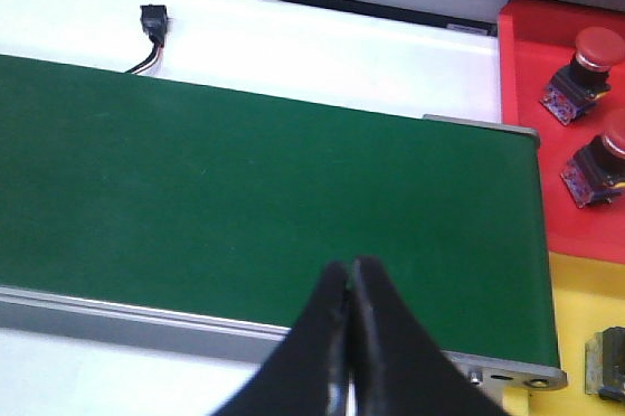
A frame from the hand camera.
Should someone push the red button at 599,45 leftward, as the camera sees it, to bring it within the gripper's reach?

yes

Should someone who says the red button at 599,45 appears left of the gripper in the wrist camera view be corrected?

yes

